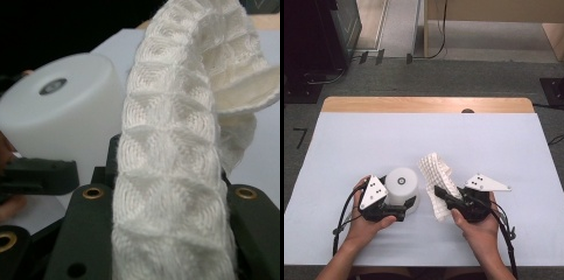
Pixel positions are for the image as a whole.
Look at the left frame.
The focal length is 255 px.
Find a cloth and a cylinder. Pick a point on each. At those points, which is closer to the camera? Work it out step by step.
Cloth: pixel (177, 146), depth ≈ 6.8 cm
Cylinder: pixel (62, 111), depth ≈ 14.1 cm
Depths: 6.8 < 14.1
Answer: cloth
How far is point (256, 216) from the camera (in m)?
0.07
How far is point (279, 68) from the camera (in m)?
0.10
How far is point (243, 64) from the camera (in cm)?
10.7
